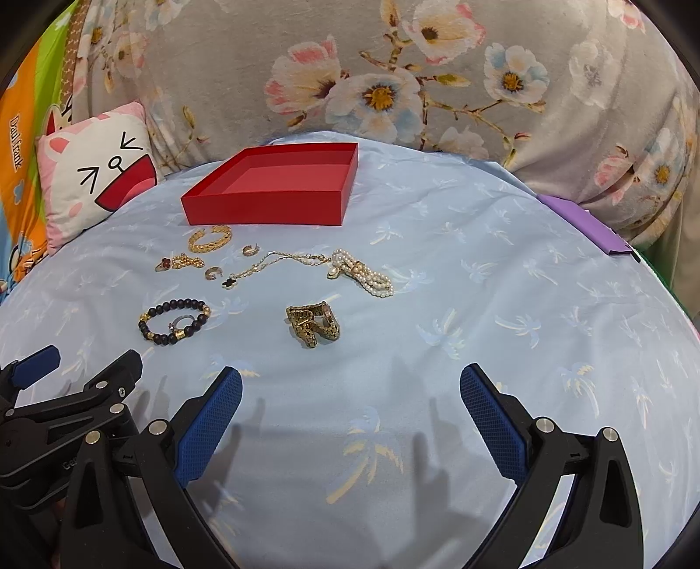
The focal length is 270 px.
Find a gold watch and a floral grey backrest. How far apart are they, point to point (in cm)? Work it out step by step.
Gold watch: at (313, 324), depth ≈ 19.0 cm
Floral grey backrest: at (394, 79), depth ≈ 43.5 cm
Difference across the image ≈ 49.0 cm
Depth difference = 43.5 - 19.0 = 24.5 cm
Straight-line distance = √(difference across the image² + depth difference²) = √(49.0² + 24.5²) = 54.8 cm
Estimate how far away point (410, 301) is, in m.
0.23
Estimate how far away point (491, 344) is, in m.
0.19
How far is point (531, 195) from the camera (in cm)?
51.5
